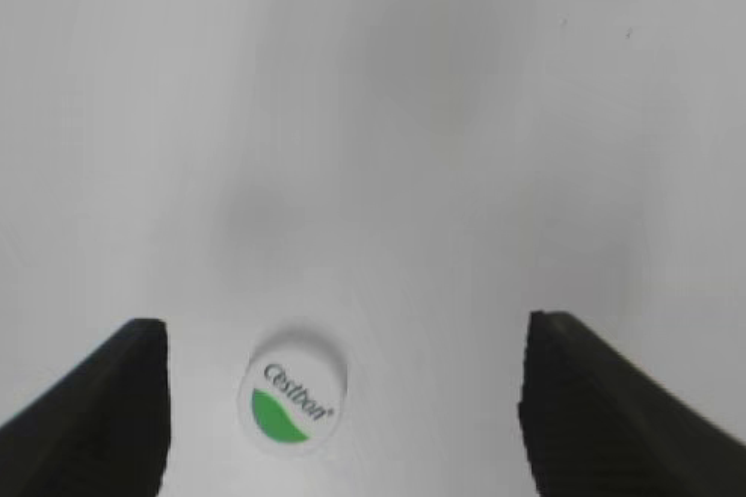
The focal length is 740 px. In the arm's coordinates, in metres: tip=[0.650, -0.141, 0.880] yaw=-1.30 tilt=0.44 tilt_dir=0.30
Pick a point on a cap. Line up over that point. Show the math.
Cap: at (340, 402)
Where the gripper would land: (346, 305)
Gap right in the image ≈ -0.002 m
Gap up in the image ≈ -0.029 m
Image right, in the arm's axes = (cos(yaw), sin(yaw)) = (cos(-1.30), sin(-1.30)) = (0.267, -0.964)
Image up, in the arm's axes = (-sin(yaw), cos(yaw)) = (0.964, 0.267)
Move = gap right × image right + gap up × image up = -0.002 × (0.267, -0.964) + (-0.029) × (0.964, 0.267) = (-0.028, -0.006) m
New position = tip + move = (0.650, -0.141) + (-0.028, -0.006) = (0.622, -0.147) m
Length of the move = √((-0.028)² + (-0.006)²) = 0.029 m
Lined up to begin with (within 0.02 m)? 0.029 ≥ 0.02, so no
